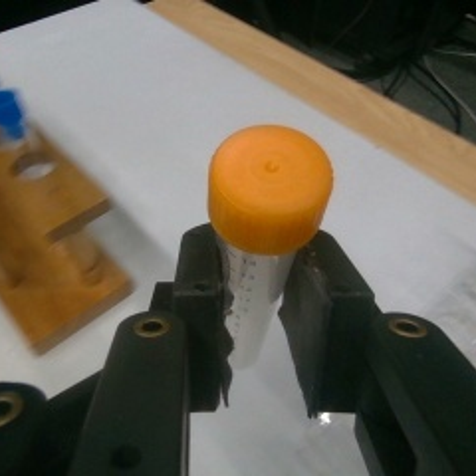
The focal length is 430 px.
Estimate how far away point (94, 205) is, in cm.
20.4
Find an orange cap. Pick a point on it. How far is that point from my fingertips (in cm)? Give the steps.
Where the fingertips would meet: at (245, 262), depth ≈ 11.2 cm
Orange cap: at (268, 167), depth ≈ 5.8 cm
Ahead = object depth - fingertip depth = 5.8 - 11.2 = -5.4 cm
Right of the fingertips ≈ -0.1 cm
Down from the fingertips ≈ -1.6 cm
Straight-line distance = √(ahead² + right² + down²) = √((-5.4)² + (-0.1)² + (-1.6)²) = 5.6 cm
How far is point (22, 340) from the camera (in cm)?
25.2
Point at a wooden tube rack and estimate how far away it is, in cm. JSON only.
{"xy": [18, 199], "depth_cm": 20.6}
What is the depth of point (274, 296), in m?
0.089
